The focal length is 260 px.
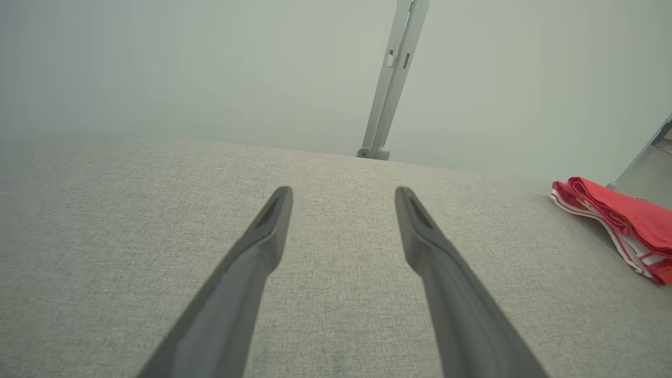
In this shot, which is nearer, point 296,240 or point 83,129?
point 296,240

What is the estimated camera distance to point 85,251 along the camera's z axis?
18.7 centimetres

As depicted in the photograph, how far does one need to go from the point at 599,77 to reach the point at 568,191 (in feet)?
2.15

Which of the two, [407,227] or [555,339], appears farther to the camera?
[555,339]

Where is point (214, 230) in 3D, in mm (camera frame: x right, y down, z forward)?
(-107, 44, 225)

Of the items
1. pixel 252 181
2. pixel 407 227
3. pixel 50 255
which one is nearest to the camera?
pixel 407 227

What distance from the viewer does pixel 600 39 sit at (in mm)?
660

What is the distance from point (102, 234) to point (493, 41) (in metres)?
0.83

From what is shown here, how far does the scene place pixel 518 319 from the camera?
8.03 inches

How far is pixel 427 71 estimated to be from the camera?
2.165ft

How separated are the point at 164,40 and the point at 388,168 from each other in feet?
1.84

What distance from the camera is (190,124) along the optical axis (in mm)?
653

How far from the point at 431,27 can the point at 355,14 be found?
0.615 ft

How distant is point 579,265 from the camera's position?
274 mm

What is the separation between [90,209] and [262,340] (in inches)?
7.84

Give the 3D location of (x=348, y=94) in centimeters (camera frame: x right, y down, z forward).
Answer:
(3.5, -22.6, 66.4)

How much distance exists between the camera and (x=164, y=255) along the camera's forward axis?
19.6 cm

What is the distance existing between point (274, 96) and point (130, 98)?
341 millimetres

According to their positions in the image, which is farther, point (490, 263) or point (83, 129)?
point (83, 129)

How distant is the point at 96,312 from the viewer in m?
0.15

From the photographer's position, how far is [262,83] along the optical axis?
0.62 meters

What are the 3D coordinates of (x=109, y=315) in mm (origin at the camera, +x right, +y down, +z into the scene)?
(-143, 85, 155)

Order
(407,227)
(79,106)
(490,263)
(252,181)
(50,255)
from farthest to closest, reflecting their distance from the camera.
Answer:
(79,106) > (252,181) > (490,263) > (50,255) > (407,227)
